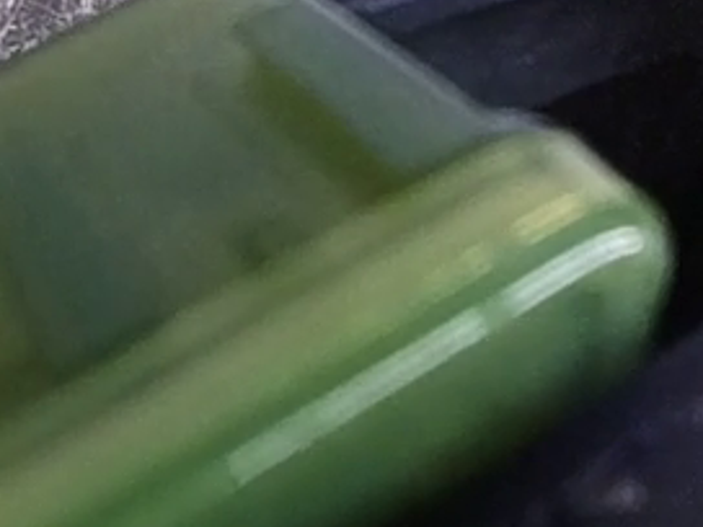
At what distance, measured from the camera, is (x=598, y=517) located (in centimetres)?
2.6

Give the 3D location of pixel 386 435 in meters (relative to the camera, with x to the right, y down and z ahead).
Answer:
(0.001, 0.005, 0.023)

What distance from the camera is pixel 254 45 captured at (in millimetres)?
30

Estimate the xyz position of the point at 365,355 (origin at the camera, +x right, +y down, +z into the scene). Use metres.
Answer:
(0.000, 0.002, 0.022)

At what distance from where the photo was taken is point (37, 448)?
0.066 feet

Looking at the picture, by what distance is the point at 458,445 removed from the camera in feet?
0.08

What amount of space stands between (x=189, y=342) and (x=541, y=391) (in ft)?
0.04

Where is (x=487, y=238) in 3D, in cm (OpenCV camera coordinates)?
(0.4, -0.1, 2.4)

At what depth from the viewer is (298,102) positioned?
28 millimetres

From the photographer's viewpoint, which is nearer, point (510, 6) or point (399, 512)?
point (399, 512)

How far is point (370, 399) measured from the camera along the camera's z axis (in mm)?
22

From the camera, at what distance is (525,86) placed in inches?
2.37

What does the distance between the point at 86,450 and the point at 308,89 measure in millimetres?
14

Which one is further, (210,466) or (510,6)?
(510,6)

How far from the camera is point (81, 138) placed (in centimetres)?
2.7

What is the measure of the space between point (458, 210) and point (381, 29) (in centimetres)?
3.0

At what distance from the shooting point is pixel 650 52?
0.221 feet
